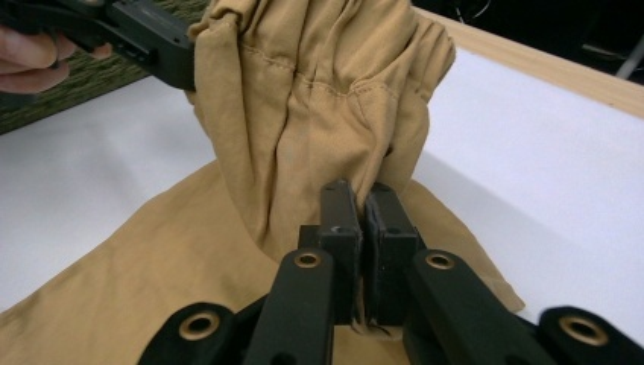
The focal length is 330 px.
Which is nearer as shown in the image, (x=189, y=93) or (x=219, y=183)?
(x=189, y=93)

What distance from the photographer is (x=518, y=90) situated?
0.978 feet

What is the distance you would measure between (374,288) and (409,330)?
0.01 meters

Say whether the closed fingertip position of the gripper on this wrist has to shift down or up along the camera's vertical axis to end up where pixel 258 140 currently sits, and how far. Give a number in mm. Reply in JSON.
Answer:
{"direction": "up", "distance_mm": 25}

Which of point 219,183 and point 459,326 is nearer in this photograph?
point 459,326

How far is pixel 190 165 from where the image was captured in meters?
0.26

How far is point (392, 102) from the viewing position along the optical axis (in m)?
0.10

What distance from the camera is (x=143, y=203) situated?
0.23 metres

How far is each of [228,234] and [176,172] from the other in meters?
0.08

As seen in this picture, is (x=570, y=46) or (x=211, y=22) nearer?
(x=211, y=22)

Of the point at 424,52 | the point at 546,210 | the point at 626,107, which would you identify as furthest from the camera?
the point at 626,107

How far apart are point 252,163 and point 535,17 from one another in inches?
62.19

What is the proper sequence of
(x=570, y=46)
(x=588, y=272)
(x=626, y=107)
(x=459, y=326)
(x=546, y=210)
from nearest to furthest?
1. (x=459, y=326)
2. (x=588, y=272)
3. (x=546, y=210)
4. (x=626, y=107)
5. (x=570, y=46)

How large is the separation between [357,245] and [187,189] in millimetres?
192

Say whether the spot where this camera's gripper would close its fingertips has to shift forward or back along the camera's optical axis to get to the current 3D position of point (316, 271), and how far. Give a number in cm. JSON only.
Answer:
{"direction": "back", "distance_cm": 4.7}

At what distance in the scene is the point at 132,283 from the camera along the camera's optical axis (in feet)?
0.63

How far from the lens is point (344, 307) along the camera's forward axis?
0.08m

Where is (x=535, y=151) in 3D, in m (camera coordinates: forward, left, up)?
(0.247, -0.161, 0.023)

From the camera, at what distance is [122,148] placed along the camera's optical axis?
10.66 inches

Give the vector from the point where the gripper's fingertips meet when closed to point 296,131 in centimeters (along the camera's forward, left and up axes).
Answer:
(2.2, 1.9, 2.7)

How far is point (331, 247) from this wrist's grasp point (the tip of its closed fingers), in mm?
39

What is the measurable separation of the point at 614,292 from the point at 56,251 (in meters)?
0.33

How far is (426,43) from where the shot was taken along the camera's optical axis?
11.2 cm

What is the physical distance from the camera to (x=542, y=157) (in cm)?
24.2

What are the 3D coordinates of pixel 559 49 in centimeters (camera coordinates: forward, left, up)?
(128.3, -93.2, 52.1)

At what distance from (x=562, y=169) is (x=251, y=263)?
0.22 meters

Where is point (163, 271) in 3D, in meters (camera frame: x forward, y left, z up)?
(0.195, 0.094, -0.053)
